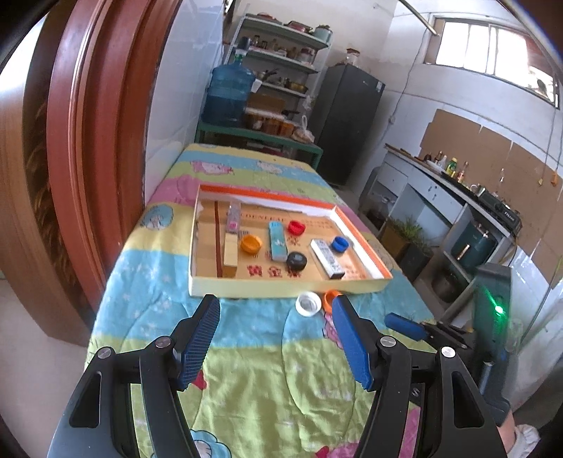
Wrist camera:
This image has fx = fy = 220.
The camera's distance to the spot at (319,152) comes out to 134 cm.
Of the two, the spot at (151,257) and the spot at (184,147), the one nearest the camera is the spot at (151,257).
In camera coordinates, the spot at (326,403) has a depth of 17 cm.
Subtracting the depth of the spot at (433,91) from that of the spot at (409,113) gives 35 cm.
In this image, the depth of the spot at (385,172) is roughly 156 cm.
The spot at (409,113) lies at a distance from the spot at (433,91) of about 42 cm.
